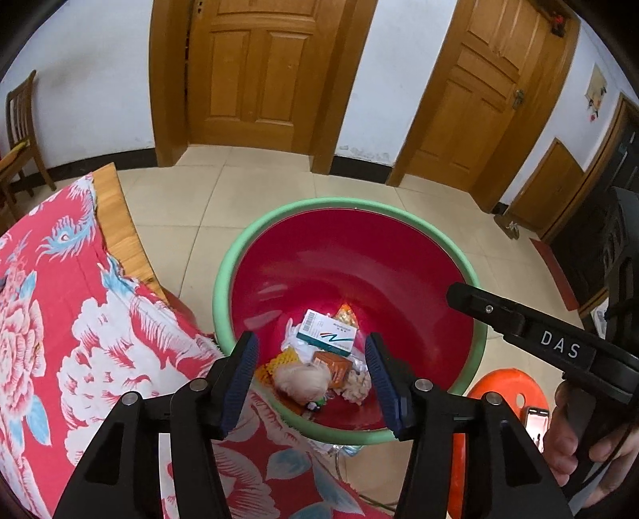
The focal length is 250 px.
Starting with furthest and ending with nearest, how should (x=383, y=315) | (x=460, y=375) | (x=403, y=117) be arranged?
(x=403, y=117) > (x=383, y=315) > (x=460, y=375)

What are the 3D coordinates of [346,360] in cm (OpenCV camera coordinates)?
(5.0, 13.5, 36.4)

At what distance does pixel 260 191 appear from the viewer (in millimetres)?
1098

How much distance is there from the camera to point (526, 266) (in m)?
1.281

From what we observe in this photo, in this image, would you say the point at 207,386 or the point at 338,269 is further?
the point at 338,269

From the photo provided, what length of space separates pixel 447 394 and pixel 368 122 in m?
1.277

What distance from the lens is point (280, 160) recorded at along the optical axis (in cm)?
130.0

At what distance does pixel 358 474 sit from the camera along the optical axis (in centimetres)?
49.8

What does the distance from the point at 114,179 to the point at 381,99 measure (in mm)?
1167

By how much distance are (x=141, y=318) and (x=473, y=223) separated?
1745 millimetres

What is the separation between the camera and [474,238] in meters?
1.269

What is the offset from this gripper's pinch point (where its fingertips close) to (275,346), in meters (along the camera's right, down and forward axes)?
(-0.063, 0.084, 0.253)

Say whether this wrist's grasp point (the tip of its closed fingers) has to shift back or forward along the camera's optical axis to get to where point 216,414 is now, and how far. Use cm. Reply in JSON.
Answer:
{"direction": "back", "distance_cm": 6.6}

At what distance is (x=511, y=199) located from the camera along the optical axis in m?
1.447

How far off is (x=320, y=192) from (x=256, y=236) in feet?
3.372

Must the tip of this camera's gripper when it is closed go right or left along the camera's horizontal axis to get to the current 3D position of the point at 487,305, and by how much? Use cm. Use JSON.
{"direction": "right", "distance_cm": 10.3}

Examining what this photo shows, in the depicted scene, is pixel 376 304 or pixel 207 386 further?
pixel 376 304

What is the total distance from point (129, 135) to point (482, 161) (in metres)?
2.312

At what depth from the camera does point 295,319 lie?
0.418 m

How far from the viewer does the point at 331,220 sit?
0.277m

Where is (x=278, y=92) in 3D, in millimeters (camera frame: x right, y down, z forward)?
(-197, -983, 1069)

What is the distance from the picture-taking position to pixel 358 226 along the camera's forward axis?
11.31 inches

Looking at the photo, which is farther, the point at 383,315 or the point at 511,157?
the point at 511,157

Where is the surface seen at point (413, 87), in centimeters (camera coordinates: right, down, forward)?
(48.0, -89.5, 86.8)

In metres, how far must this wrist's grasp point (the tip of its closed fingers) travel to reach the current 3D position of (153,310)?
0.105

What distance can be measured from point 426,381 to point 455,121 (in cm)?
169.9

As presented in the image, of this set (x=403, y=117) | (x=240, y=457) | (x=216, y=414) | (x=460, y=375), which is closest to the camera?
(x=216, y=414)
